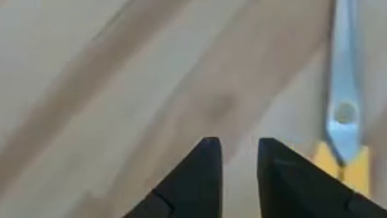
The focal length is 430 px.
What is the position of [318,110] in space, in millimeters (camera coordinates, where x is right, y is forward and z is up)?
(65, 223, -1)

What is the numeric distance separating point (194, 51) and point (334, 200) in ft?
0.495

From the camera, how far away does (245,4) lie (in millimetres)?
220

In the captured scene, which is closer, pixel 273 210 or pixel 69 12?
pixel 273 210

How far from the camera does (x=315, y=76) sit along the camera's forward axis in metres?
0.224

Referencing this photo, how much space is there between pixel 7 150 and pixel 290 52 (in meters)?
0.145

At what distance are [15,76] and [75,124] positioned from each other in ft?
0.116

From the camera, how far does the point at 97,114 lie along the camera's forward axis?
0.672 ft

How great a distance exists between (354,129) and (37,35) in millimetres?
160

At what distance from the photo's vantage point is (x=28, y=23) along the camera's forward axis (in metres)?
0.202

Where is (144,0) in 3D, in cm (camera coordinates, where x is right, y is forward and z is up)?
(-2.4, 21.2, 5.4)

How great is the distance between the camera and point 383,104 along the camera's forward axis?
0.228m

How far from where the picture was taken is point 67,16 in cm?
20.5

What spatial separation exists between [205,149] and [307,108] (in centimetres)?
13.9

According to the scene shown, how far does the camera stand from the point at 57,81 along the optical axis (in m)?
0.203

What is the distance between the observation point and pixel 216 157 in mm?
92

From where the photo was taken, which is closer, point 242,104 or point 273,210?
point 273,210

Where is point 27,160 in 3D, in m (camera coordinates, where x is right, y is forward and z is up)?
(-0.075, 0.198, -0.023)

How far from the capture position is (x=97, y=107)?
0.205 meters

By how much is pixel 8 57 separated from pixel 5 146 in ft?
0.134

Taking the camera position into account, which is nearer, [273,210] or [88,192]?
[273,210]
